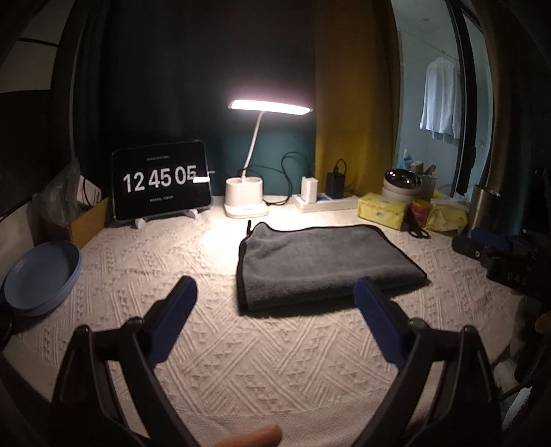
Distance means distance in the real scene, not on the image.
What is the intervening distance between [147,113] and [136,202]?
0.793ft

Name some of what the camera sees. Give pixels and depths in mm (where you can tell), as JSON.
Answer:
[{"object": "blue bowl", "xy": [41, 275]}, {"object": "power strip", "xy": [323, 201], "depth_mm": 541}, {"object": "lit desk lamp", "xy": [246, 196], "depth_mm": 513}, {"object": "cream patterned tablecloth", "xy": [240, 360], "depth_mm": 179}, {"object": "tablet clock", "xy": [159, 181], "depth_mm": 448}, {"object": "grey towel", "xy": [320, 264], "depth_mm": 319}]

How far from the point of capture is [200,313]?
9.11 inches

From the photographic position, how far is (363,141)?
532mm

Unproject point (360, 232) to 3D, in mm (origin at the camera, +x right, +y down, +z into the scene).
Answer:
(182, 22, 417)

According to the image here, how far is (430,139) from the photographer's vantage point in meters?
1.909

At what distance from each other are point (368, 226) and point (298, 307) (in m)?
0.280

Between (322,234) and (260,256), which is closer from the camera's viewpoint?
(260,256)

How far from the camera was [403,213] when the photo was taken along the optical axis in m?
0.424

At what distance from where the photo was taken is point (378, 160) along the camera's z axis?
1.859ft

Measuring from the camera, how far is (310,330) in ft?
0.716

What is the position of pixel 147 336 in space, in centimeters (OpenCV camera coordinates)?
(-4.8, 4.3, 6.1)

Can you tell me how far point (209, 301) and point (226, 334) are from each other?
5.8 cm

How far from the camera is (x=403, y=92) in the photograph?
1744mm

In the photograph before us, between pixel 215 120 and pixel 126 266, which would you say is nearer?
pixel 126 266

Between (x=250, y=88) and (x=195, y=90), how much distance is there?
0.465ft

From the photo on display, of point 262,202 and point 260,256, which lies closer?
point 260,256

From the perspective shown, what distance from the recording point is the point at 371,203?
474mm
